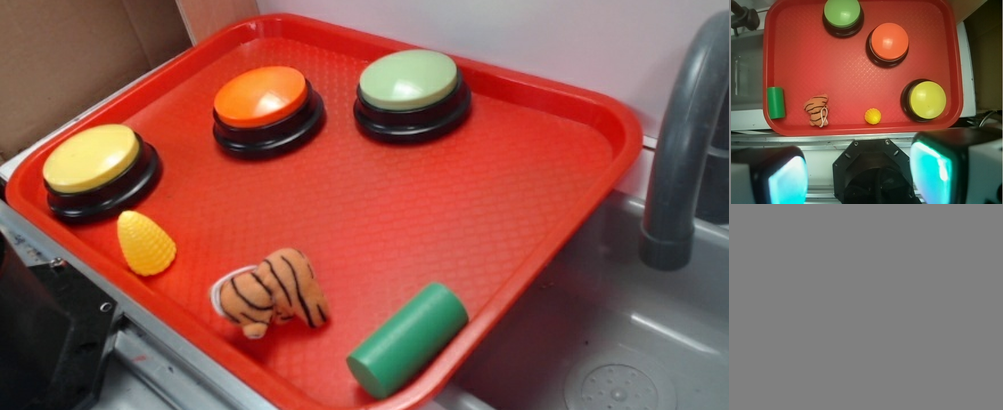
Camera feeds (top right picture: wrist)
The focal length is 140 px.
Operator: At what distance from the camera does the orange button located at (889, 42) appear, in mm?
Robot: 263 mm
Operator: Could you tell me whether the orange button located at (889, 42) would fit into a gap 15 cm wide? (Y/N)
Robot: Y
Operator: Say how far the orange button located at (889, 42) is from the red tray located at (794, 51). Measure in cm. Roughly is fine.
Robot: 20 cm
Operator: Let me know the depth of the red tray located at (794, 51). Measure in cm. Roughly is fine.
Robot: 30 cm
